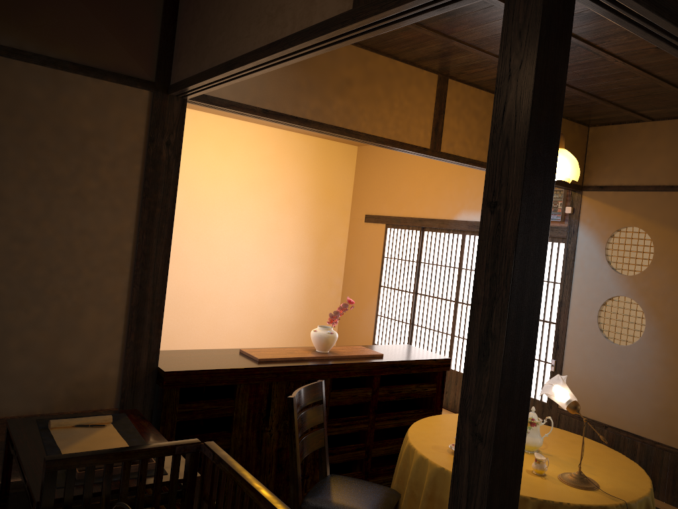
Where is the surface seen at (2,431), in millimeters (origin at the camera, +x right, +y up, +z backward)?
(-1603, -926, -2800)

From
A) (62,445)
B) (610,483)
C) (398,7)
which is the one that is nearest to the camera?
(398,7)

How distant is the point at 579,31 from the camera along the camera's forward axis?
320cm

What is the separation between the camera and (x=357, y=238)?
810cm

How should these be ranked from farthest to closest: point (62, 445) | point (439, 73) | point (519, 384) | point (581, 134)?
point (581, 134) → point (439, 73) → point (62, 445) → point (519, 384)

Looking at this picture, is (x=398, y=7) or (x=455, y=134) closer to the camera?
(x=398, y=7)

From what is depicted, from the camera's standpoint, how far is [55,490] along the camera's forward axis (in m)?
2.10

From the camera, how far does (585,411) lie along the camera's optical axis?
17.0ft

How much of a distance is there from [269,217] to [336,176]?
3.89 ft

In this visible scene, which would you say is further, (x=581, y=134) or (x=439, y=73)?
(x=581, y=134)

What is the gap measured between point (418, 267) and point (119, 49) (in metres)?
4.81

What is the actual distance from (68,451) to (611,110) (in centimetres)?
450

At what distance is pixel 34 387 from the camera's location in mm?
2878

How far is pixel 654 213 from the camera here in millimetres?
4852

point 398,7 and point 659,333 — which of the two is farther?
point 659,333

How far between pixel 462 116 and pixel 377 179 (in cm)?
344

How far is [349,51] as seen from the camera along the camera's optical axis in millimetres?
3805

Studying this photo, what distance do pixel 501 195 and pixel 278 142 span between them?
6482mm

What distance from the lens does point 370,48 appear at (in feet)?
12.7

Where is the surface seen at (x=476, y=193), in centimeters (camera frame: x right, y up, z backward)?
(151, 48, -643)

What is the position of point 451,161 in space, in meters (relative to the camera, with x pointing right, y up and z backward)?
(0.85, 0.57, -4.43)

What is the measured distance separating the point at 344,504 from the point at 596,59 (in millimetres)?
2962

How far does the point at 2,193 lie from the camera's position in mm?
2744
